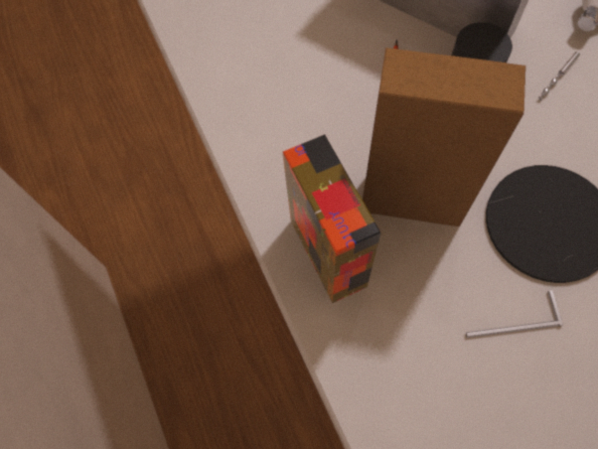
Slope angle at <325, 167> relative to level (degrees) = 0
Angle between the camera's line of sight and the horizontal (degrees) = 66
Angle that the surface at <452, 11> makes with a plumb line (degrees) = 0
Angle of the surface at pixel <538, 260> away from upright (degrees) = 90
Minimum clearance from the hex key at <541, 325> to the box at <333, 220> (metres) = 0.069
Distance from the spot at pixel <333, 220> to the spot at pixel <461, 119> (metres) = 0.081
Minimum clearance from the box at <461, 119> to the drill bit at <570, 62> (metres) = 0.102
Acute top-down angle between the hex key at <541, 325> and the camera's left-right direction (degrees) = 7
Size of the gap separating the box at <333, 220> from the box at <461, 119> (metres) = 0.021
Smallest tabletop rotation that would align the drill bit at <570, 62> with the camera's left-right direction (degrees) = 49
